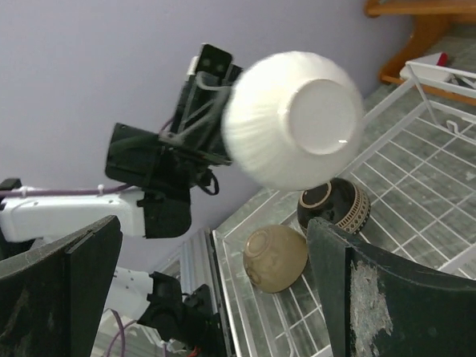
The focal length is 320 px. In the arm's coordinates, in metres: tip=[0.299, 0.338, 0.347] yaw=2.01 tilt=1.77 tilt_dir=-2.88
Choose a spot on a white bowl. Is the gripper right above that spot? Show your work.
White bowl: pixel (293, 129)
Going straight down, the gripper lands: below the image
Error right in the image ~ 0.042 m
Error up in the image ~ 0.089 m
Image right, in the arm's axes = (cos(yaw), sin(yaw)) = (cos(2.01), sin(2.01)) = (-0.425, 0.905)
Image up, in the arm's axes = (-sin(yaw), cos(yaw)) = (-0.905, -0.425)
Move = error right * image right + error up * image up = 0.042 * (-0.425, 0.905) + 0.089 * (-0.905, -0.425) = (-0.098, 0.000) m
Target = tip + move = (0.299, 0.338) + (-0.098, 0.000) = (0.201, 0.338) m
Distance to move = sqrt((-0.098)**2 + 0.000**2) = 0.098 m
Lined up (within 0.02 m)? 0.098 >= 0.02, so no
